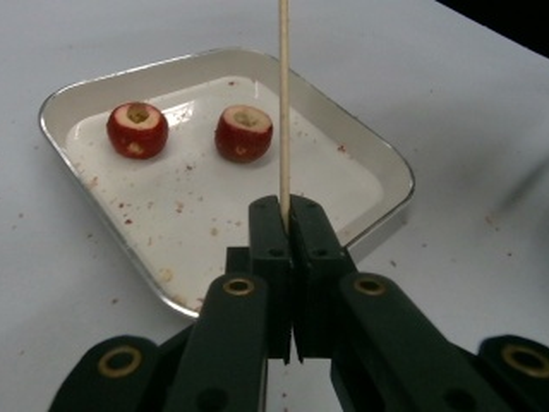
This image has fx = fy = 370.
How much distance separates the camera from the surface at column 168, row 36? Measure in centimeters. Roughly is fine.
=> Close to 27 centimeters.
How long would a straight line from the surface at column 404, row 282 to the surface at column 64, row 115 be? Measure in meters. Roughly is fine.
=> That's roughly 0.18 meters.
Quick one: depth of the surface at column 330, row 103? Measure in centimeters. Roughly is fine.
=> Maybe 23 centimeters.
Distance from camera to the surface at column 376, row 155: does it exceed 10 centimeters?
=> Yes
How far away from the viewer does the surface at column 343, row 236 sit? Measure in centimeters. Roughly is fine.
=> Its depth is about 18 centimeters.
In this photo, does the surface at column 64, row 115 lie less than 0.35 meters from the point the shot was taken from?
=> Yes
